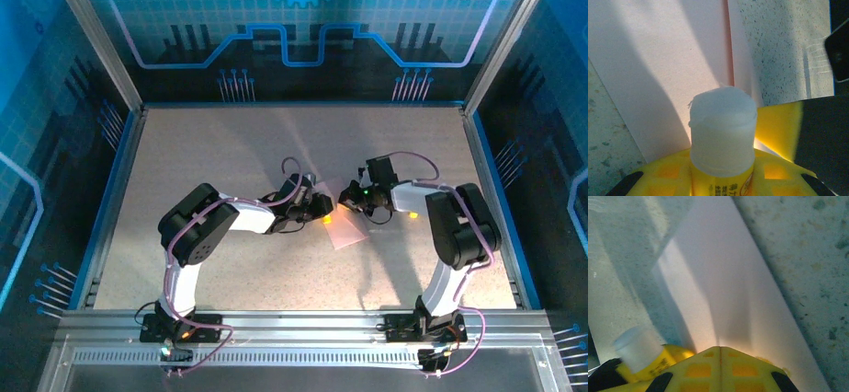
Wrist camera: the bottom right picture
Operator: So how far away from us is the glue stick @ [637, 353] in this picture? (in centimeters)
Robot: 9.8 centimeters
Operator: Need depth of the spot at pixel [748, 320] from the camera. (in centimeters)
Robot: 9.3 centimeters
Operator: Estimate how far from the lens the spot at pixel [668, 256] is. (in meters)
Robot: 0.134 meters
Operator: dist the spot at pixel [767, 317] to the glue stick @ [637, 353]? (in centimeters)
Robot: 8.1 centimeters
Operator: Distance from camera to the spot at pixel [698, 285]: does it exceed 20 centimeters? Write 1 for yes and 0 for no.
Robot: 0
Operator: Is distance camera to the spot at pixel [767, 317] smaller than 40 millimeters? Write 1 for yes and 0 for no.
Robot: 0
